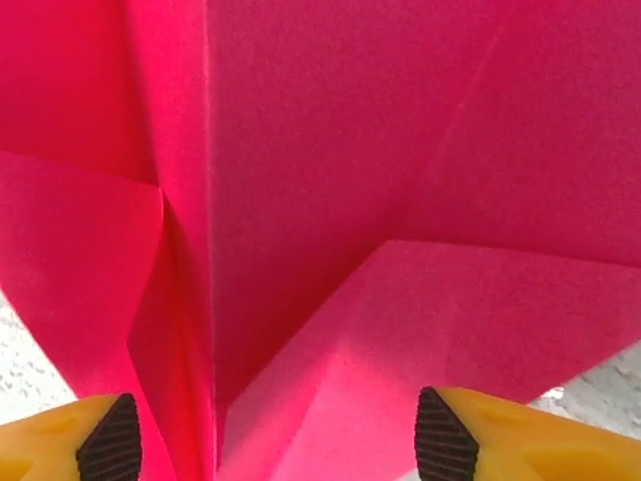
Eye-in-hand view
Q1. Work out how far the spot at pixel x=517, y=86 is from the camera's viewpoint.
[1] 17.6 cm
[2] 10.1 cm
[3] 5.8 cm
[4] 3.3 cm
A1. 2

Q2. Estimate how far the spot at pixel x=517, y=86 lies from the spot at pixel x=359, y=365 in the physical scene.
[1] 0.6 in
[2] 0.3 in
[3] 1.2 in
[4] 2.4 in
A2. 4

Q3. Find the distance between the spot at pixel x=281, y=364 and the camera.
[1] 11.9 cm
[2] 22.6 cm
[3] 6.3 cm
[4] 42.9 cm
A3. 1

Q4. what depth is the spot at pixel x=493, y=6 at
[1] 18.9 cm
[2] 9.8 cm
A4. 2

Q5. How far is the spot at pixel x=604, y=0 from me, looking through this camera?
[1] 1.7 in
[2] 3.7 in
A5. 2

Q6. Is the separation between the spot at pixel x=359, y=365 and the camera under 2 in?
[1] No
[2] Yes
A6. 1

